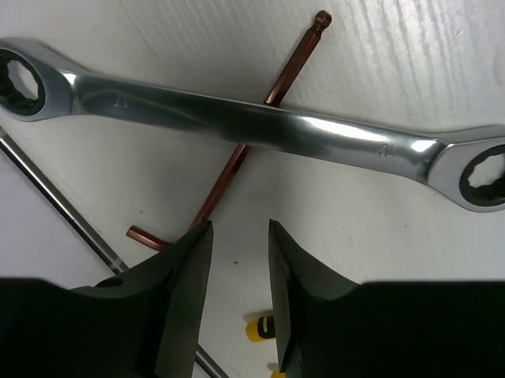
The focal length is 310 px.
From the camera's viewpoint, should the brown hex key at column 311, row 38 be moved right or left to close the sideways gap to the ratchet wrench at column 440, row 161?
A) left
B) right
B
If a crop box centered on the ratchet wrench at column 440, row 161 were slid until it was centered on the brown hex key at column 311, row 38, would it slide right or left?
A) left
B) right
A
